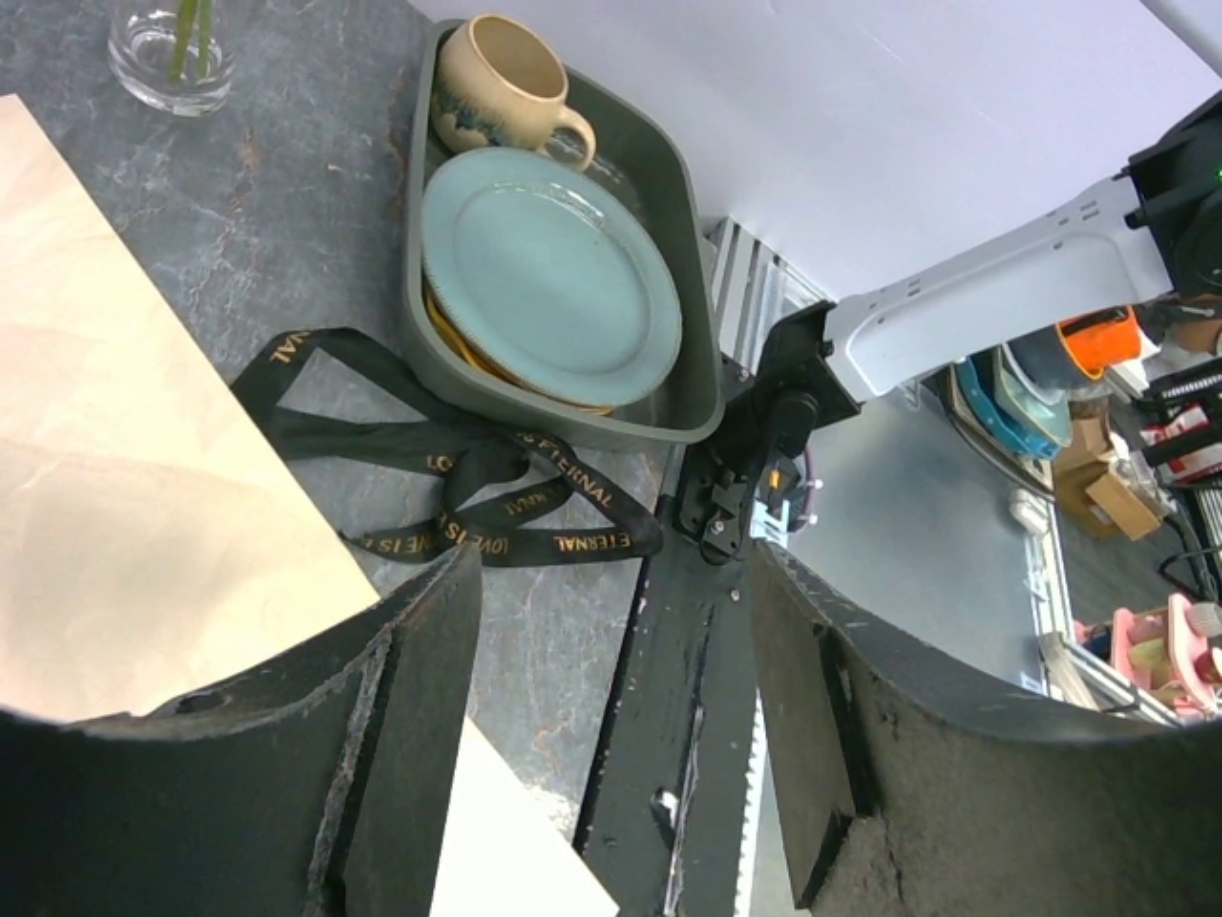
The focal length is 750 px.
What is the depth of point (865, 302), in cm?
51.4
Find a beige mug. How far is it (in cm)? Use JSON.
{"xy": [499, 85], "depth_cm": 53.9}
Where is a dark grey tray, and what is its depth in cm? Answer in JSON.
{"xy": [638, 167], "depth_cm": 70.9}
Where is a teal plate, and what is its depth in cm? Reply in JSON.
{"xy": [545, 272], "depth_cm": 56.3}
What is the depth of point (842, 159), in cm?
75.2
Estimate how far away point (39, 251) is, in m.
0.384
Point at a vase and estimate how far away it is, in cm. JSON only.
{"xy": [172, 46], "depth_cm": 45.7}
